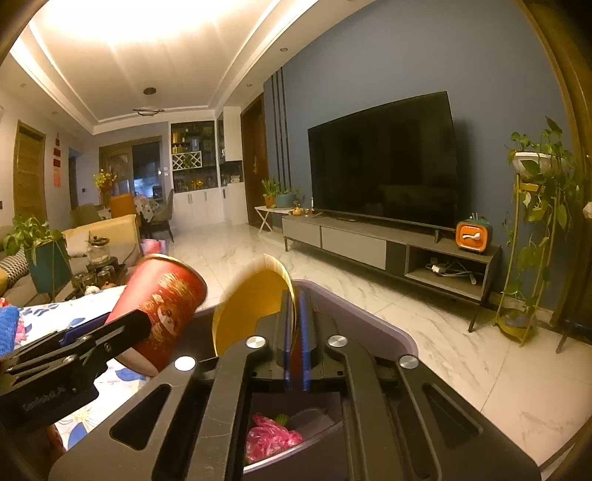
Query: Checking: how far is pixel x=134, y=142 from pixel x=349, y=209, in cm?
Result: 465.0
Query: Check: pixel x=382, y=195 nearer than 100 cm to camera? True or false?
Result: false
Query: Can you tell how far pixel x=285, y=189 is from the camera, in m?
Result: 3.034
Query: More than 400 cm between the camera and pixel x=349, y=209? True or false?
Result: false
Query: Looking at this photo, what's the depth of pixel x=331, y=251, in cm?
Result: 176.4
